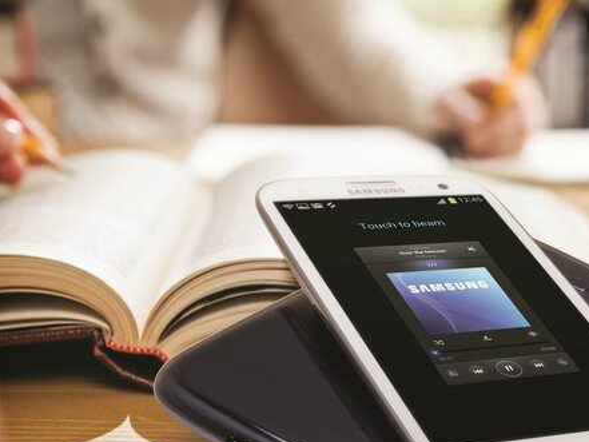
1. Calculate the distance from the back of smartphone at pixel (x=323, y=395) to the white smartphone at pixel (x=473, y=341). Reply in plain English.
Approximately 4.8 cm.
2. Depth estimate for the back of smartphone at pixel (x=323, y=395), please. Reply in plain English.
About 39.3 cm.
3. How far back from the lens is the white smartphone at pixel (x=473, y=341)? Reply in plain English.
It's 40.3 cm away.
4. If you measured straight from the point at (x=550, y=389) to the point at (x=3, y=301) with a ruler, what would you get? Reply in plain English.
Roughly 18.4 cm in a straight line.
5. For this image, is the yellow pencil at pixel (x=42, y=152) less than 100 cm away from the camera?
yes
6. How much depth separates the point at (x=221, y=369) from the point at (x=31, y=148)? Reply in plain English.
18.7 cm.
